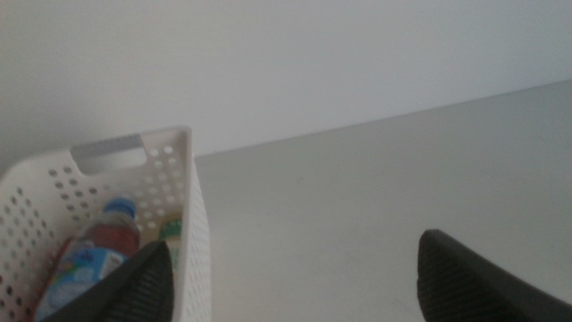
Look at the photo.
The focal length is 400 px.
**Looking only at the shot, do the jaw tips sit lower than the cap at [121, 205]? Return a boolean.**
True

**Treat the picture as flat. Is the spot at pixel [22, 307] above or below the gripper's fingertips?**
Below

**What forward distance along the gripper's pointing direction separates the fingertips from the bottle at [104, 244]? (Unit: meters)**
0.218 m

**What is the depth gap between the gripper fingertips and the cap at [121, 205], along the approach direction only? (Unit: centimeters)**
29.5 cm

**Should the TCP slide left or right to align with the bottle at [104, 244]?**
Left

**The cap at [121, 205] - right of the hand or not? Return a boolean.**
False

